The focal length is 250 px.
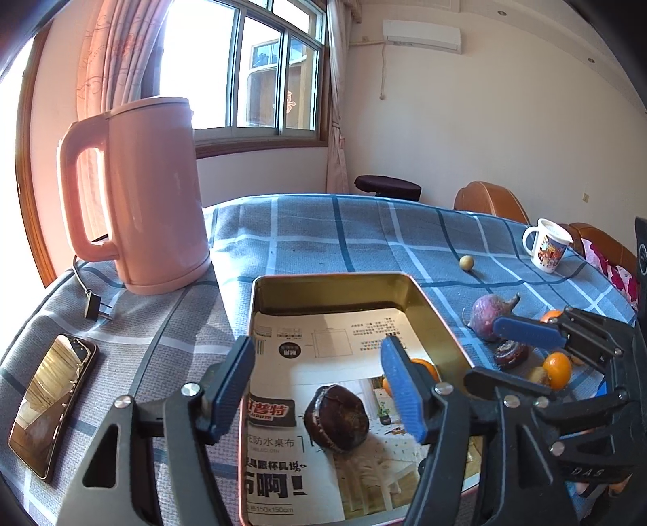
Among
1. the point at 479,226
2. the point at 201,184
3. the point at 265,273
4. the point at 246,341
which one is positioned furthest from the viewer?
the point at 201,184

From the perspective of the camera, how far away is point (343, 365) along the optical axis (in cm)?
19.3

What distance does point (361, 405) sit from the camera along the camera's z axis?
0.134m

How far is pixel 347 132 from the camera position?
7.517ft

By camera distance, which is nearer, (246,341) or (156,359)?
(246,341)

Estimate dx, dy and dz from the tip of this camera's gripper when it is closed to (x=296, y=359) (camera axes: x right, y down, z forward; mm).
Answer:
(-16, 33, 65)

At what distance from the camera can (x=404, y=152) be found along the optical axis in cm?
217.2

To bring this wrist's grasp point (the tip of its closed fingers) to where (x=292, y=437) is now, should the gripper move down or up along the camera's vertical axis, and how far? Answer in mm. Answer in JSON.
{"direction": "down", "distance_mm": 69}

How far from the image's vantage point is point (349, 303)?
9.81 inches

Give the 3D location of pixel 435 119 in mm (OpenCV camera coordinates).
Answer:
(1173, -1544, 1859)

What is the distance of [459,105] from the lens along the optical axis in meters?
1.670

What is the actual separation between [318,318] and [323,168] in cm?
230.1

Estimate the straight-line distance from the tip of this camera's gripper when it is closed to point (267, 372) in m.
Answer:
0.072

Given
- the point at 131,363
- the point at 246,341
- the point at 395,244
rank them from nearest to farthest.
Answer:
the point at 246,341 → the point at 131,363 → the point at 395,244

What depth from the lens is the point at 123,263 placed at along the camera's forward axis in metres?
0.232

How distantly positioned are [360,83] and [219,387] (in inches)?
111.09

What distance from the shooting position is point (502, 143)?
1639 mm

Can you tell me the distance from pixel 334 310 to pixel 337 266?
9.6cm

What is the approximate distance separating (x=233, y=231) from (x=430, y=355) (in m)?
0.325

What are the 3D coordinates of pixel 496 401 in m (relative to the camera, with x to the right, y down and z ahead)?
(0.065, 0.045, 0.063)

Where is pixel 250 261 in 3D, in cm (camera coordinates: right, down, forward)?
(-8.7, -2.1, 32.0)

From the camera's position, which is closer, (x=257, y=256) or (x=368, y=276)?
(x=368, y=276)

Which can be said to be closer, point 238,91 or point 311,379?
point 311,379

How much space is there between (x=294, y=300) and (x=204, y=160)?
1.128 metres

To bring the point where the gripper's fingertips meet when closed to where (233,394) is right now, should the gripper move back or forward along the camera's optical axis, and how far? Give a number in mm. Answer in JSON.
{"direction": "back", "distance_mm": 47}

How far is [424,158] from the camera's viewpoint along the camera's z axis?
2112 millimetres
